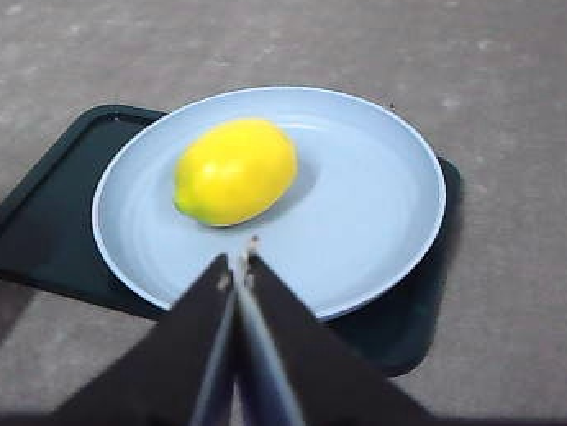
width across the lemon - 70mm
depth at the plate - 423mm
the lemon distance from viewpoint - 398mm
